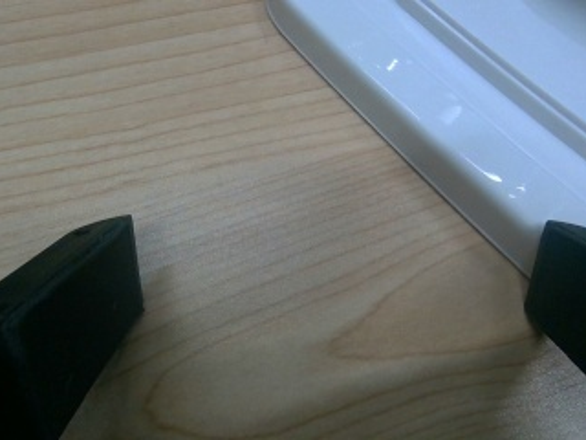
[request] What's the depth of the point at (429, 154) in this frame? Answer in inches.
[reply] 4.3 in.
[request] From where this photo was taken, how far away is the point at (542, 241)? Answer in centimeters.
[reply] 8.0 cm.
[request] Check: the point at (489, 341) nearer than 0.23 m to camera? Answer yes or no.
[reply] Yes.
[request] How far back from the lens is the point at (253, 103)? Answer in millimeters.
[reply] 122 mm.
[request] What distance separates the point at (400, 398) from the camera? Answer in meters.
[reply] 0.088 m.
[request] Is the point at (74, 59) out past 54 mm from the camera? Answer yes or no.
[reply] Yes.
